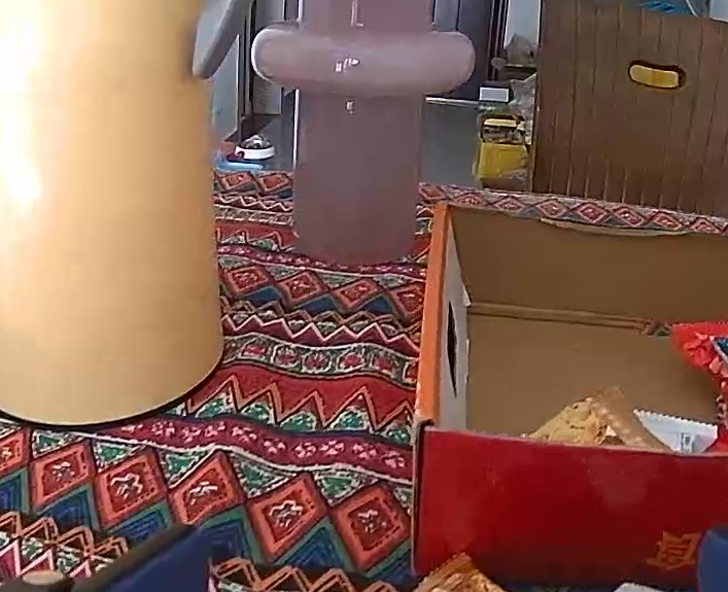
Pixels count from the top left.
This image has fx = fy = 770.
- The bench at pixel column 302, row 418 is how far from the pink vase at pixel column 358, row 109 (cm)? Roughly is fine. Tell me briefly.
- I'd say 22 centimeters.
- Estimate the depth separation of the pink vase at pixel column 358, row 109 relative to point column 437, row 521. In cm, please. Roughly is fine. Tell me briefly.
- Something like 23 centimeters.
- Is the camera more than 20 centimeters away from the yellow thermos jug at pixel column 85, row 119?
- Yes.
